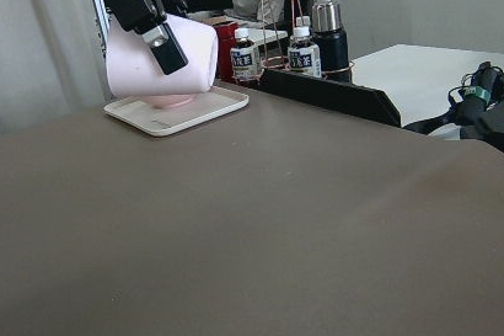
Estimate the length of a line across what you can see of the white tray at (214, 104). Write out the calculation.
Actual size ≈ 25.8 cm
Opposite edges: (121, 119), (246, 103)
Size in pixels = √((246 - 121)² + (119 - 103)²) = 126 px
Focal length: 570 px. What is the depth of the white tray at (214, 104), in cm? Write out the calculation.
Depth = focal length × actual size / size in pixels = 570 × 25.8 / 126 = 116.7 cm
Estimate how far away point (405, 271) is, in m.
0.536
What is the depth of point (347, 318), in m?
0.492
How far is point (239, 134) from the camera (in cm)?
97.5
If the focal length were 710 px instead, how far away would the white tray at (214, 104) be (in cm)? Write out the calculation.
Depth = focal length × actual size / size in pixels = 710 × 25.8 / 126 = 145.4 cm
